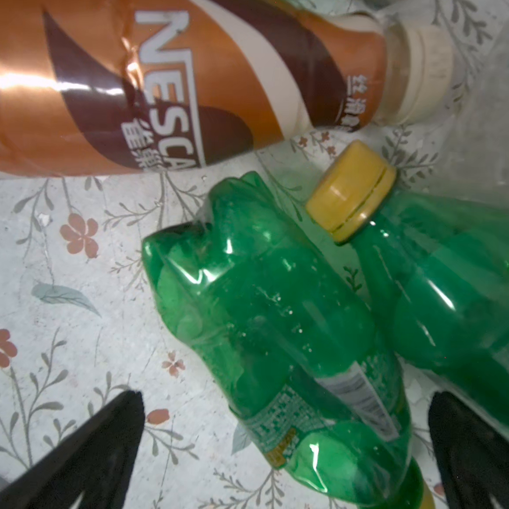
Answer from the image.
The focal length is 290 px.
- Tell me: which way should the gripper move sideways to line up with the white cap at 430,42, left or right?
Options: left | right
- right
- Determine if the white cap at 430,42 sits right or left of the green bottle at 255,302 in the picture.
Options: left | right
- right
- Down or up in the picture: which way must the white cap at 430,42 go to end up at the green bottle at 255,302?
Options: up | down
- down
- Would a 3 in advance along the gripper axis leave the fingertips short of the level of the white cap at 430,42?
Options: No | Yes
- No
